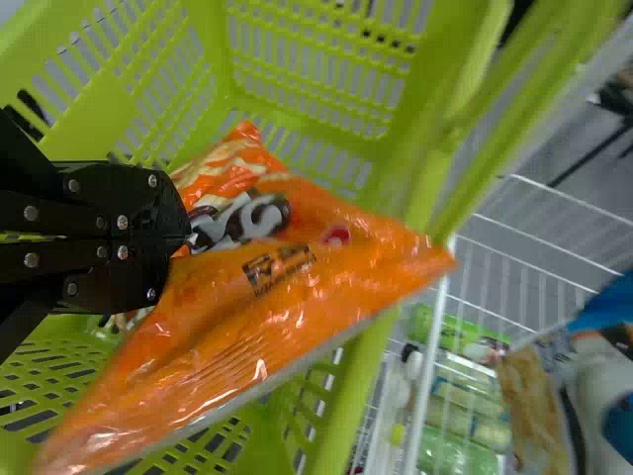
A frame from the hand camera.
Prompt: Is it point [436, 412] or point [589, 454] that's closer to the camera?
Response: point [589, 454]

Prompt: What's the depth to point [508, 382]? No need to be exact. Don't use digits.
Response: thirty-nine centimetres

Prompt: Estimate depth: point [164, 201]. No need to be exact. Don't use digits.
Response: sixteen centimetres

Prompt: How far are point [507, 358] and point [436, 412] from each other? No need to be exact. Don't use digits.
Response: twenty-three centimetres

Prompt: For the log: distance between point [445, 355] and point [589, 454]? No need to be exact. Don't use digits.
Response: thirty-three centimetres

Prompt: Need depth of point [445, 355] from the camera. No need to be exact. Don't use digits.
Response: sixty-two centimetres

Prompt: whats closer to the camera point [33, 203] or point [507, 358]
Response: point [33, 203]

